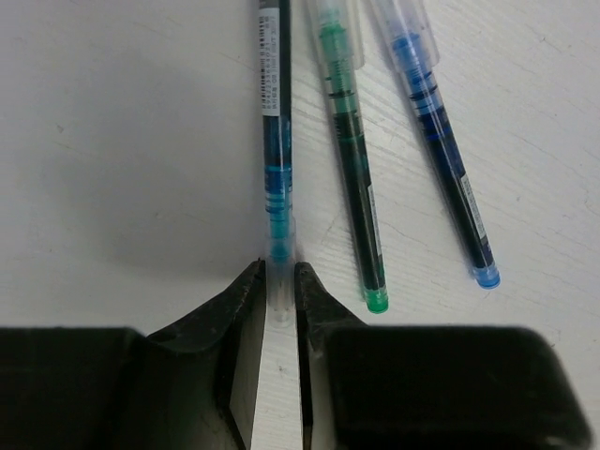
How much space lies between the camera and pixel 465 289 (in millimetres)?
169

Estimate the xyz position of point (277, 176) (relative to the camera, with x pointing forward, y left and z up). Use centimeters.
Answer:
(12.8, 0.6, 1.8)

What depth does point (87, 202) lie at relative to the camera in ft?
0.43

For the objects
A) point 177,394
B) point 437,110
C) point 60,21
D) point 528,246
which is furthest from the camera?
point 528,246

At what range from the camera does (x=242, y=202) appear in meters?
0.14

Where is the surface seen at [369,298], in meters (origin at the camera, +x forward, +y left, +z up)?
(0.156, -0.033, -0.030)

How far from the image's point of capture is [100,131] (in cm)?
12.1

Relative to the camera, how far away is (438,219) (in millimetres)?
152

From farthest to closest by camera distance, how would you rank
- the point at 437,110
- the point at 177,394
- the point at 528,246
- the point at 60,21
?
the point at 528,246, the point at 437,110, the point at 60,21, the point at 177,394

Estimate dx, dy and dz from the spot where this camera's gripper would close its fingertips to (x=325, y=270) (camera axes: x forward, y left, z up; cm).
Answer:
(0.5, -1.9, -0.1)

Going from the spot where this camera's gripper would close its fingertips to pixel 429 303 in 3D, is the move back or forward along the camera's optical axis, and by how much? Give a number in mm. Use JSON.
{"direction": "forward", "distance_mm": 21}

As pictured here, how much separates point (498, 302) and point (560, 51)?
0.357ft

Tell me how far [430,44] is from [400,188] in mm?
51

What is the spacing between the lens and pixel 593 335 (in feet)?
0.64

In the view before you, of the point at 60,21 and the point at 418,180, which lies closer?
the point at 60,21

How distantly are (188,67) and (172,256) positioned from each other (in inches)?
2.72

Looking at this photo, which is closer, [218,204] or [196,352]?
[196,352]

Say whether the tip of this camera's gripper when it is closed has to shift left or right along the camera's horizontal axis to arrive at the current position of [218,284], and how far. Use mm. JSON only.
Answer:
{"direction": "left", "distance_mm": 25}

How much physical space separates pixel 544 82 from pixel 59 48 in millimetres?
164

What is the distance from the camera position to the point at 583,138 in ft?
0.47

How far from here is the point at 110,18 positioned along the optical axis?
0.356 ft

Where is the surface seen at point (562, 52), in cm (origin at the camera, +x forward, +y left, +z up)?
(13.0, -9.6, 6.3)

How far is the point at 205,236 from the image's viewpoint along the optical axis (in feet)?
0.47

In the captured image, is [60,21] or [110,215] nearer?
[60,21]

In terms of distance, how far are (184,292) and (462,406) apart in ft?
0.44

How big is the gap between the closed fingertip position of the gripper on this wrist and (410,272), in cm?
5.8

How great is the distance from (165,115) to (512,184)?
136 millimetres
